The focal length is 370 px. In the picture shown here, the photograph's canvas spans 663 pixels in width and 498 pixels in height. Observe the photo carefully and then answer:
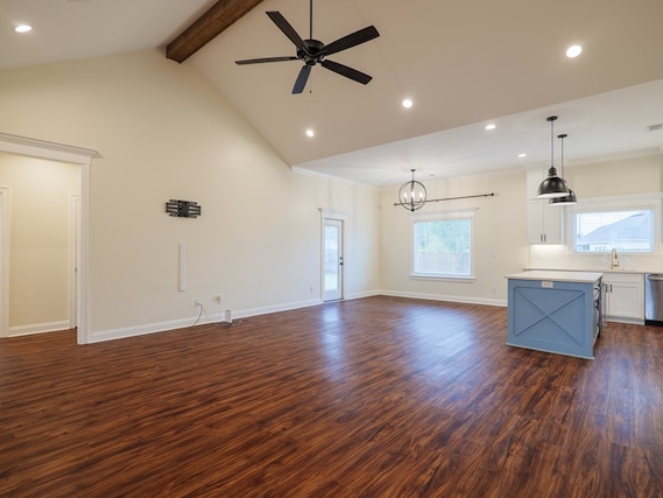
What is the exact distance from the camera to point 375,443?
2.60 meters

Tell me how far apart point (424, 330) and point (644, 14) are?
4.42m

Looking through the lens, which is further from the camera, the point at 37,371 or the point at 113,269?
the point at 113,269

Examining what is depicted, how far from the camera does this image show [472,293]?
28.4ft

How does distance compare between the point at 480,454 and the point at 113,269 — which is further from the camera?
the point at 113,269

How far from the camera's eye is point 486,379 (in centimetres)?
378

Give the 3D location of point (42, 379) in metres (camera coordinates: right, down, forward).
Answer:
(-2.93, 1.32, 3.69)

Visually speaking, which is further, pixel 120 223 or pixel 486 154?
pixel 486 154

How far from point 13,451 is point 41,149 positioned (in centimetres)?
372

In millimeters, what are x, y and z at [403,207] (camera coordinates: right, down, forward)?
(1898, -1107, 9806)

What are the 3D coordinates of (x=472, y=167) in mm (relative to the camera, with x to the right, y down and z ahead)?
(2983, -1730, 7925)

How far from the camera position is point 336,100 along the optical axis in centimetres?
582

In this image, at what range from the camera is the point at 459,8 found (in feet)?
13.4

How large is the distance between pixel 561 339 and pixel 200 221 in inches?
218

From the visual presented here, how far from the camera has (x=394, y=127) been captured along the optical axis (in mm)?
5888

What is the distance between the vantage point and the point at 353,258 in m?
9.44

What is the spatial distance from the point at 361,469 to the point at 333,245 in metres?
6.85

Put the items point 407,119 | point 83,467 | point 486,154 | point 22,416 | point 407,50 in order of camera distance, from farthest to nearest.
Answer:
point 486,154, point 407,119, point 407,50, point 22,416, point 83,467

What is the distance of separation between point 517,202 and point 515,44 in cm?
447

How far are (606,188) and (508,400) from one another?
579 cm

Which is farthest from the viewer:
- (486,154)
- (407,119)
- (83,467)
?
(486,154)

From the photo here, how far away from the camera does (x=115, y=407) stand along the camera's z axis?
10.1 feet

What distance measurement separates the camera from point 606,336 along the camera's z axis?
5.60 metres
